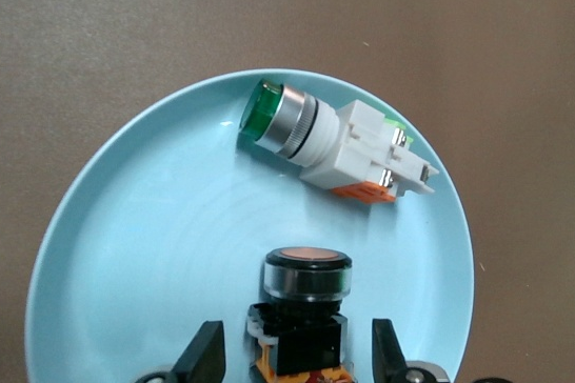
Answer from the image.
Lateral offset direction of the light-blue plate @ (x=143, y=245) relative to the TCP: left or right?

left

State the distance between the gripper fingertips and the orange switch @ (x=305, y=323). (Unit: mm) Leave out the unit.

16

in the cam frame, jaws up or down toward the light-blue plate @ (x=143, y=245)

up

